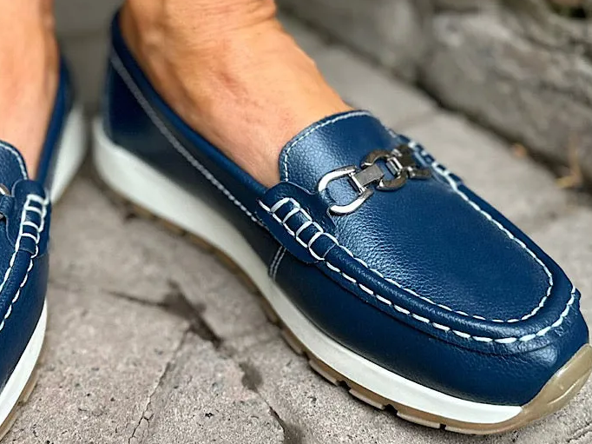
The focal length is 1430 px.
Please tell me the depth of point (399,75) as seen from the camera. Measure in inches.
Roughly 31.9 inches.

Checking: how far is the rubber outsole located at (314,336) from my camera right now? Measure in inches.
Roughly 22.9 inches.

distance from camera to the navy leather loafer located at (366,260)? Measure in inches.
Roughly 21.7 inches.

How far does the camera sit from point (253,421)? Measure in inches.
Roughly 22.3 inches.

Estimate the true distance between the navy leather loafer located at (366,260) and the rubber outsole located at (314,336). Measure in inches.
Roughly 1.9 inches.

